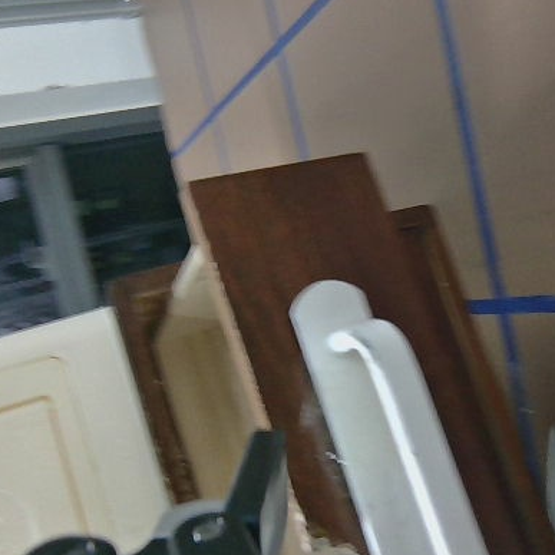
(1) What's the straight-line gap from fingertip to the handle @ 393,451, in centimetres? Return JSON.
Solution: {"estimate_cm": 5.9}
